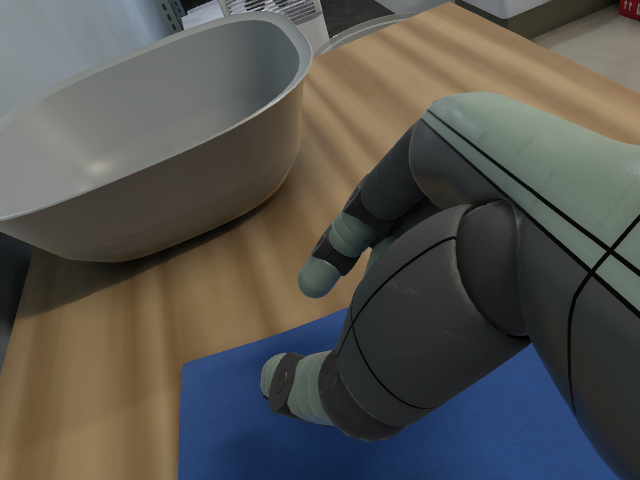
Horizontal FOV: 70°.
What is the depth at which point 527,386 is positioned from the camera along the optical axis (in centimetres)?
22.7

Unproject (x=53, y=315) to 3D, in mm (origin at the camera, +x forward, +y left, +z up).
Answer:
(370, 216, -61)

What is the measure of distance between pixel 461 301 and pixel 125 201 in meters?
0.275

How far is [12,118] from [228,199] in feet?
0.819

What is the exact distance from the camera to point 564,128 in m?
0.096

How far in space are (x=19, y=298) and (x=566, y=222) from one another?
475 millimetres

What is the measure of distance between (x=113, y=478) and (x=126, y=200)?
17.0 cm

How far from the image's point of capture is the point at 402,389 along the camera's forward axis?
10.5 cm

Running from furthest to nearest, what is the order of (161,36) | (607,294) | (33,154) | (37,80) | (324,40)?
(161,36), (324,40), (37,80), (33,154), (607,294)

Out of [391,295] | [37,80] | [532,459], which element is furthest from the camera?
[37,80]

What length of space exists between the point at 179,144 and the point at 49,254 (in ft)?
0.556

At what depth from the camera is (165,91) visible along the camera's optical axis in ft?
1.574

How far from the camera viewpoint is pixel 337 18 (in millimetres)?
2693

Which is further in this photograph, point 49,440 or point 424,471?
point 49,440

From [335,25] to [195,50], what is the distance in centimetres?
240.6

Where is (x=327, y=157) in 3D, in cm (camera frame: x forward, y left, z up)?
(41.8, -0.7, 7.5)

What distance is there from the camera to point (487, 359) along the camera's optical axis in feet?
0.312

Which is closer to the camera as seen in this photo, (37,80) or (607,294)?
(607,294)

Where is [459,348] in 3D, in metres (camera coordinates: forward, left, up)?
(0.094, -0.029, -0.022)

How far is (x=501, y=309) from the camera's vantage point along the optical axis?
8.7 cm

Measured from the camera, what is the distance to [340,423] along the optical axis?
0.397 ft

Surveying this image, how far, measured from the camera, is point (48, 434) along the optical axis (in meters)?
0.291

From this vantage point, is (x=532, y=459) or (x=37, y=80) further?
(x=37, y=80)
